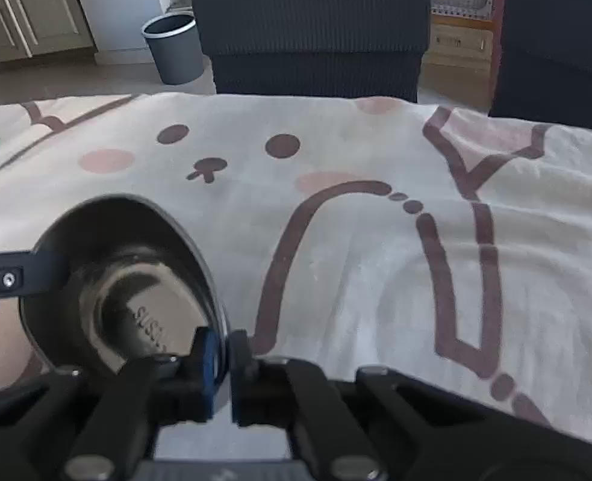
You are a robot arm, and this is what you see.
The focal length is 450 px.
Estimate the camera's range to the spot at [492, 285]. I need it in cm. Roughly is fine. 24 cm
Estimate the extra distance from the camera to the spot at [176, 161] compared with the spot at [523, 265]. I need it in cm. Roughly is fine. 7 cm
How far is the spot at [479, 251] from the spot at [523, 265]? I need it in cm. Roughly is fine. 3 cm
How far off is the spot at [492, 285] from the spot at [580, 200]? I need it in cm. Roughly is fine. 11 cm
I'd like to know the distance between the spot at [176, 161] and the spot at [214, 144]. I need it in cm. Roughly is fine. 3 cm
